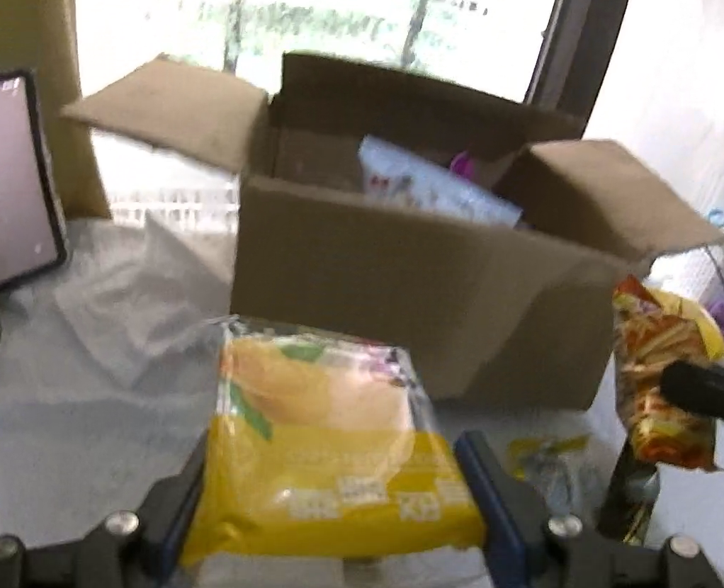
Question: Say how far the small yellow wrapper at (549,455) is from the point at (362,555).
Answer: That's roughly 8.5 inches.

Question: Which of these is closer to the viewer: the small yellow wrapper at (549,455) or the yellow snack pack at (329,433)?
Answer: The yellow snack pack sits closer.

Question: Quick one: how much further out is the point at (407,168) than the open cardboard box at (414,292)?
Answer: Looks like 1.6 inches.

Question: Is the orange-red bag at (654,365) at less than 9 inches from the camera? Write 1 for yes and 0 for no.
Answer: 1

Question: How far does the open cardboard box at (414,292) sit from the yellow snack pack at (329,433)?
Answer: My estimate is 5.5 inches.

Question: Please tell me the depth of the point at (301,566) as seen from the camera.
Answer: About 2.9 inches.

